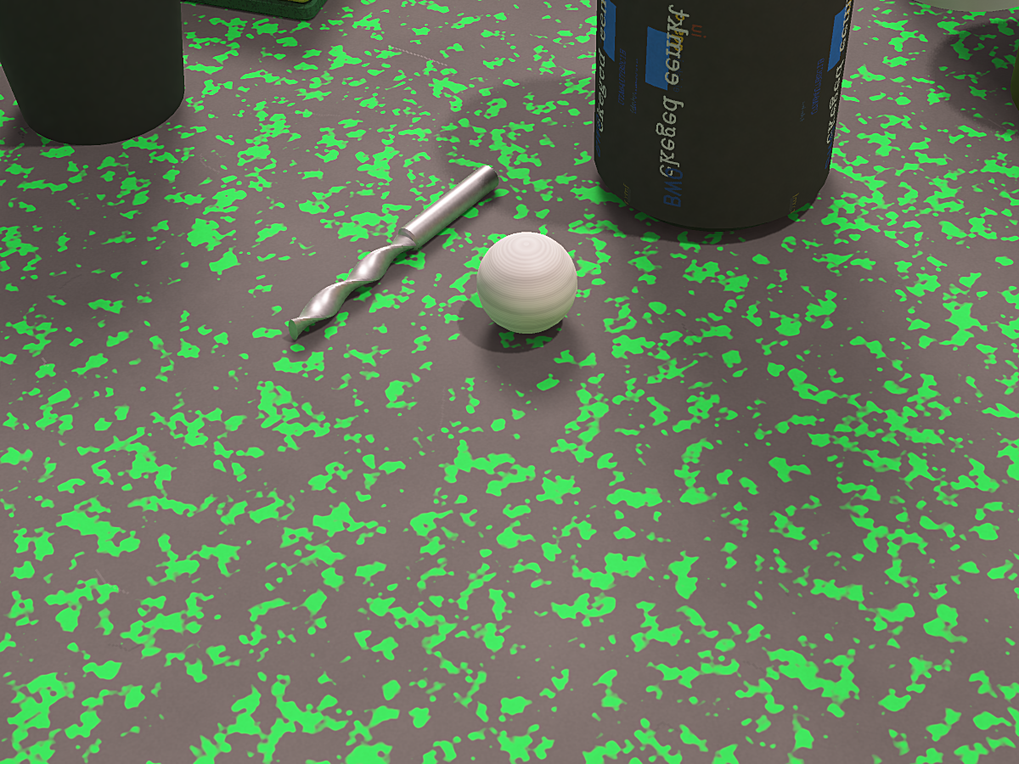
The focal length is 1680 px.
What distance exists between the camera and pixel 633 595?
14.56 inches

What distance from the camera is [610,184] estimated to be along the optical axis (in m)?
0.461

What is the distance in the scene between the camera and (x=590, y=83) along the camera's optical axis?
510 millimetres

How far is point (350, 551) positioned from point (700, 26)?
152 millimetres

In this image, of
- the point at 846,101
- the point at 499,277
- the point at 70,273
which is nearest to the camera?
the point at 499,277

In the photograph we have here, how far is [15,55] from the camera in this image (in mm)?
471

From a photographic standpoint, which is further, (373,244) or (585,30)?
(585,30)

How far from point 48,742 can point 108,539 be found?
54 mm

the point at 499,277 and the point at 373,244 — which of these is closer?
the point at 499,277

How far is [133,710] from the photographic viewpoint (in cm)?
35.1

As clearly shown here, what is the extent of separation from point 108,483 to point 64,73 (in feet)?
0.447

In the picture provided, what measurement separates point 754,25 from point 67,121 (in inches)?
7.99

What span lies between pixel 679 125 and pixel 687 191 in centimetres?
2.1

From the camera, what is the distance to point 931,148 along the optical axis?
19.03 inches

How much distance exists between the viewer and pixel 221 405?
1.359 ft

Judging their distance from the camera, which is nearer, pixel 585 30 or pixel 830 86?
pixel 830 86

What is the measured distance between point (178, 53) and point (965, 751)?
298mm

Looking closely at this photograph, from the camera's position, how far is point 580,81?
51.0 cm

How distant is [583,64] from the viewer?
0.517 m

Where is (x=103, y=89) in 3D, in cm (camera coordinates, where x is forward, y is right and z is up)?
(47.7, -11.5, 8.3)

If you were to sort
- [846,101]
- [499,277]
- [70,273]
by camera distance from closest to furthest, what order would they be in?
[499,277], [70,273], [846,101]

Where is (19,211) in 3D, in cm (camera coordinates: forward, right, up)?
(47.0, -13.7, 4.8)

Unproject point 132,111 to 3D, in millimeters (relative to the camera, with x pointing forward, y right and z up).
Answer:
(487, -109, 78)
